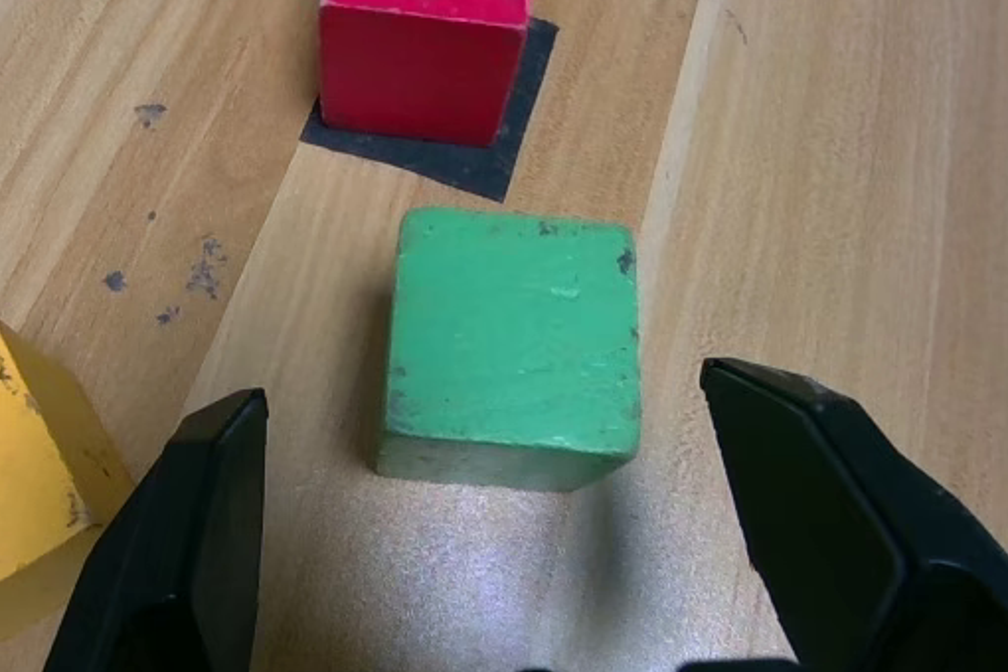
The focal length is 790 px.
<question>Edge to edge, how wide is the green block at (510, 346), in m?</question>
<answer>Around 0.041 m across.</answer>
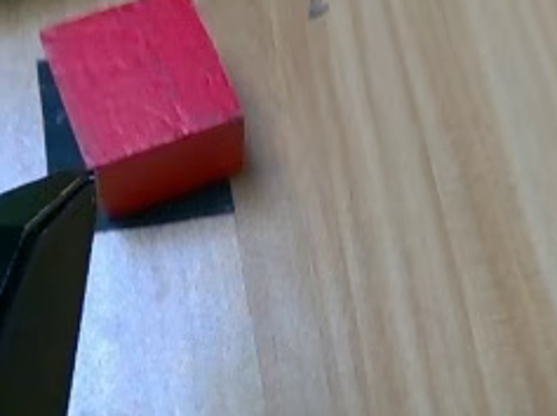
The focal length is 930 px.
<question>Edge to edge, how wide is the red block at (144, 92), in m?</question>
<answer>Around 0.040 m across.</answer>
